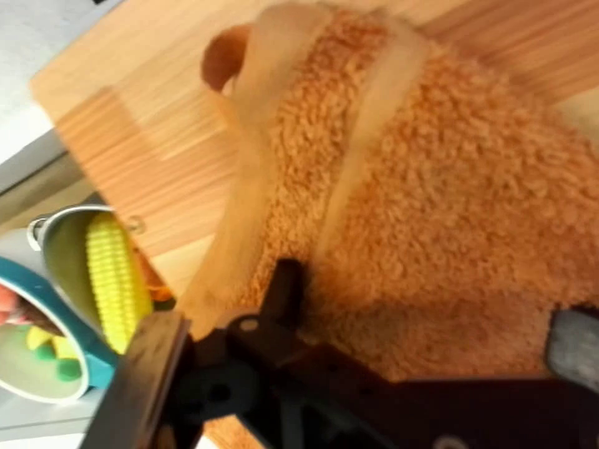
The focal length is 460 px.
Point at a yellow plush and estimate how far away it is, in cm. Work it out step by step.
Pixel: (113, 275)
Edge pixels: (92, 288), (143, 275)
Apparent size = √((143 − 92)² + (288 − 275)²) = 53 px
True size ≈ 3.2 cm
Depth = focal length × true size / apparent size = 460 × 3.2 / 53 = 27.8 cm
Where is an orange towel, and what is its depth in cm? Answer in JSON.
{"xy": [449, 206], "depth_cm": 12.0}
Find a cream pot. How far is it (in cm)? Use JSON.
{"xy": [22, 370], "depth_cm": 35.5}
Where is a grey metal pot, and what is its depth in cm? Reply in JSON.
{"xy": [65, 249], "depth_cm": 27.9}
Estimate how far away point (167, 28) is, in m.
0.138
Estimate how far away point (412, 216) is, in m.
0.122
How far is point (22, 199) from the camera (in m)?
0.330
